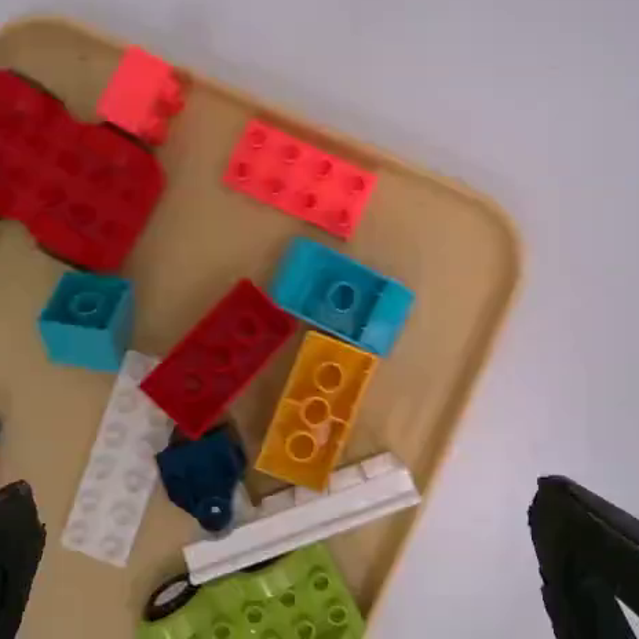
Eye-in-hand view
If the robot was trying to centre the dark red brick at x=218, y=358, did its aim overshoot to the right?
yes
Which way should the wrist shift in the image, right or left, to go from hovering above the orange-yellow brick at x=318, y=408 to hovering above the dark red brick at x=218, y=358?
left
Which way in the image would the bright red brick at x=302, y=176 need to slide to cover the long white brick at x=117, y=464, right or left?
left
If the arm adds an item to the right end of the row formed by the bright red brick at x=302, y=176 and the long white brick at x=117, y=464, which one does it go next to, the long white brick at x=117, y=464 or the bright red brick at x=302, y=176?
the bright red brick
